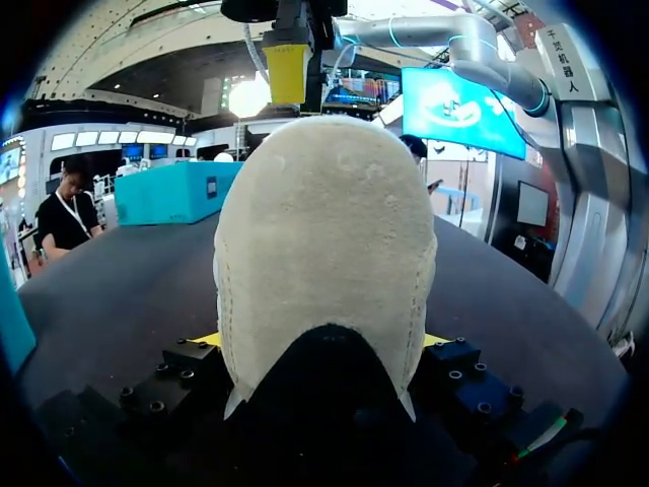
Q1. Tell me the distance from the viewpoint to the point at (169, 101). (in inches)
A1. 154.2 inches

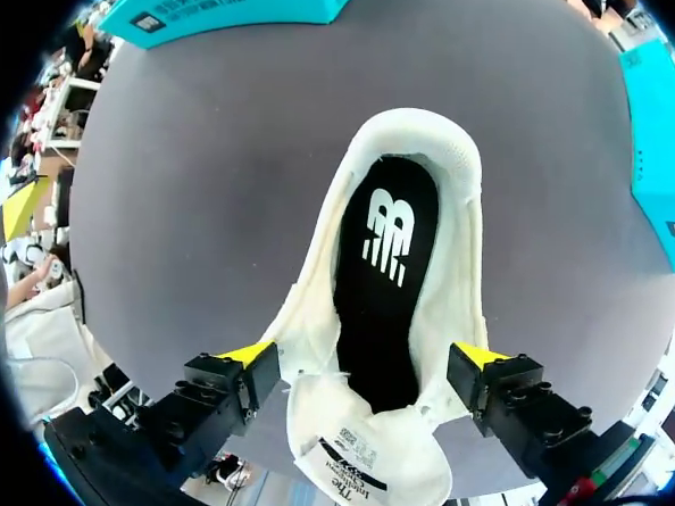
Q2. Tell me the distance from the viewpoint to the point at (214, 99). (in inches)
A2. 7.3 inches

